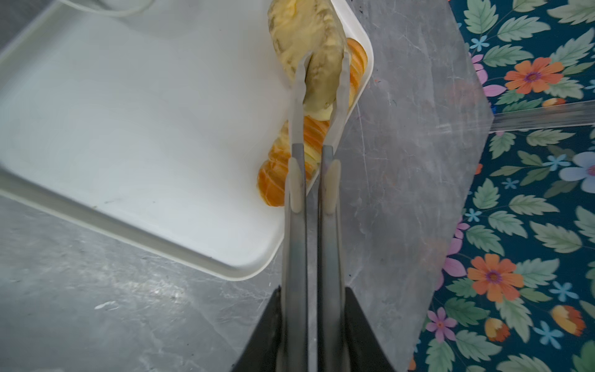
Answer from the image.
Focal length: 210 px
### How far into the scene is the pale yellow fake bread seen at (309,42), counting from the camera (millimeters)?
165 mm.

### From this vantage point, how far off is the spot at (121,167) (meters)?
0.159 m.

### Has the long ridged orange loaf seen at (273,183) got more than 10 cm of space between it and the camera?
Yes.

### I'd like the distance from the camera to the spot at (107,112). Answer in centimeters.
15.2 cm.

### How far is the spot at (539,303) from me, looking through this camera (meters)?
0.370 m.

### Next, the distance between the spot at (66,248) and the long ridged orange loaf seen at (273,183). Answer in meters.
0.155 m.

